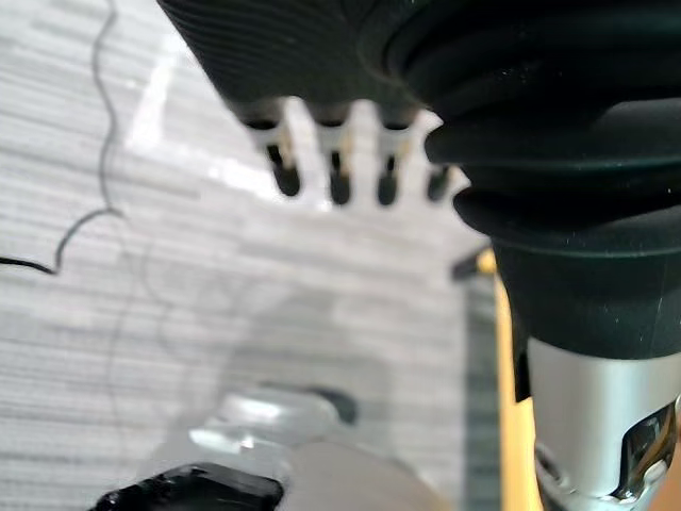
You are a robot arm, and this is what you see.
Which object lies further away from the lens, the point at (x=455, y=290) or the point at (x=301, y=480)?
point at (x=455, y=290)
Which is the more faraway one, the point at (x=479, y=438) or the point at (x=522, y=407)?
point at (x=479, y=438)
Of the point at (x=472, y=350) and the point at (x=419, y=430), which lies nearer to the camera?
point at (x=419, y=430)
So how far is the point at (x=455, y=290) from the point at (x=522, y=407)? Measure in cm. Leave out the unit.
29.6
